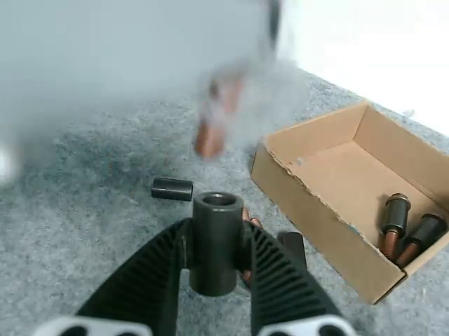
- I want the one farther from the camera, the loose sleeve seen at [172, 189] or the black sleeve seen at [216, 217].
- the loose sleeve
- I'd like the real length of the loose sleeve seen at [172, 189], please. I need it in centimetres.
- 4 cm
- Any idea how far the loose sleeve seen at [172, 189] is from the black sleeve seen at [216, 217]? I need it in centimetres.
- 18 cm
